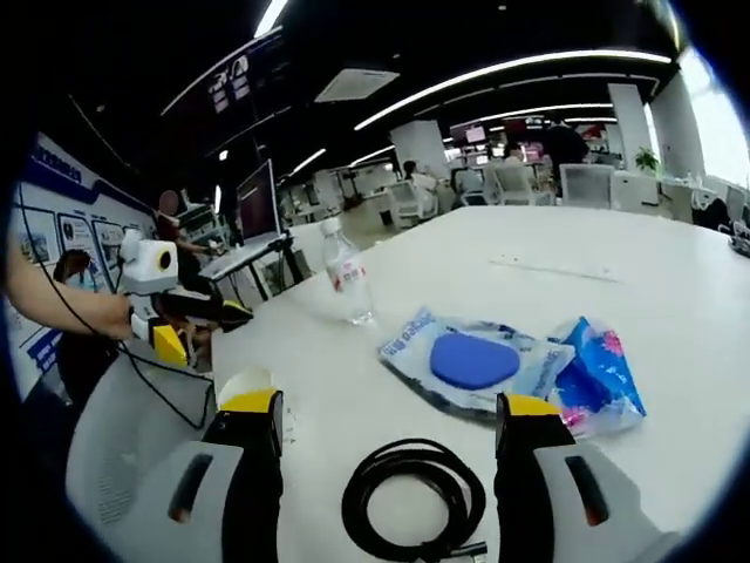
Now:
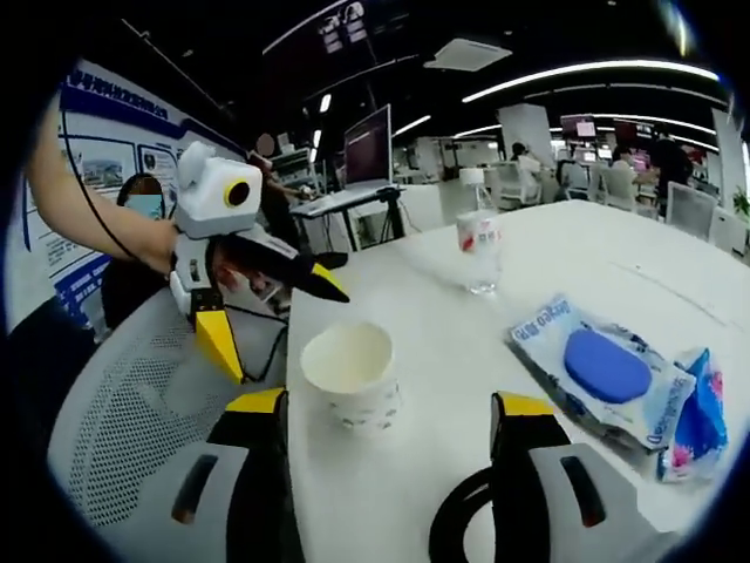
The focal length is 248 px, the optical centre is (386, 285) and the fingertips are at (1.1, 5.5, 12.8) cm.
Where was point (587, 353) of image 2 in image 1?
[452, 353]
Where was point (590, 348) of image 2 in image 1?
[454, 349]
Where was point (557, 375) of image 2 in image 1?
[420, 378]
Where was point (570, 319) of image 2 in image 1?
[435, 328]
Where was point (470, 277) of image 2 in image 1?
[348, 311]
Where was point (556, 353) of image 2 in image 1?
[421, 360]
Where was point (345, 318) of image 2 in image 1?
[251, 366]
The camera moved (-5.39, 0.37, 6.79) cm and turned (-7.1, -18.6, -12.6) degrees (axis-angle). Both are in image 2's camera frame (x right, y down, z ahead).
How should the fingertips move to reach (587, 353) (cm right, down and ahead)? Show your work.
Same point in image 1: (452, 353)
Lens distortion: too large to triangulate
Depth ~ 17.5 cm
Right of the camera ~ 19.6 cm
Down from the camera ~ 6.6 cm
From the fingertips = (right, down, depth) - fingertips = (19.6, 6.6, 17.5) - (1.1, 5.5, 12.8) = (18.5, 1.1, 4.7) cm
If I closed now, would that point be between the fingertips? no
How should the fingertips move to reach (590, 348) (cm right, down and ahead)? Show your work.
Same point in image 1: (454, 349)
Lens distortion: too large to triangulate
Depth ~ 17.9 cm
Right of the camera ~ 20.3 cm
Down from the camera ~ 6.3 cm
From the fingertips = (right, down, depth) - fingertips = (20.3, 6.3, 17.9) - (1.1, 5.5, 12.8) = (19.2, 0.8, 5.1) cm
If I closed now, would that point be between the fingertips? no
